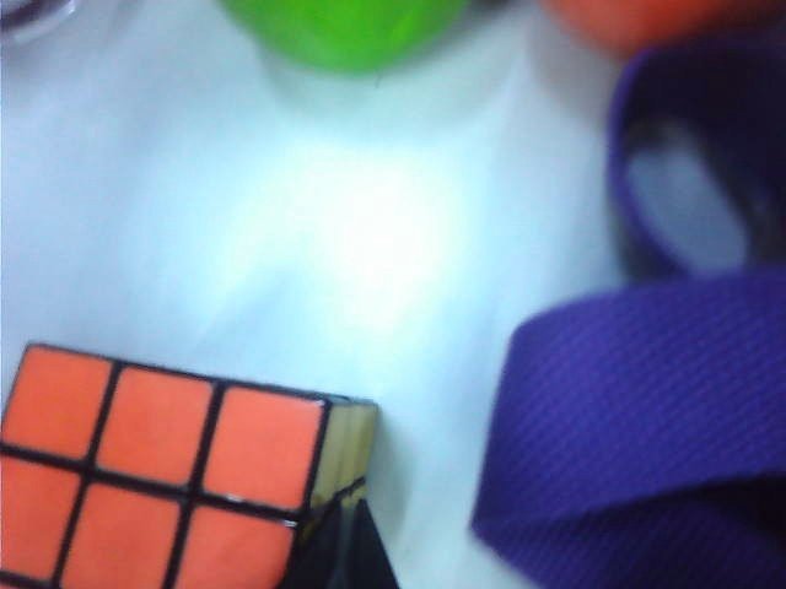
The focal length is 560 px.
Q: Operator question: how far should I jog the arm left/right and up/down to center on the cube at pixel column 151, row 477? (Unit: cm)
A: 3.1 to the left, then 0.9 up
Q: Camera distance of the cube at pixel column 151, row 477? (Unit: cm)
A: 9.1
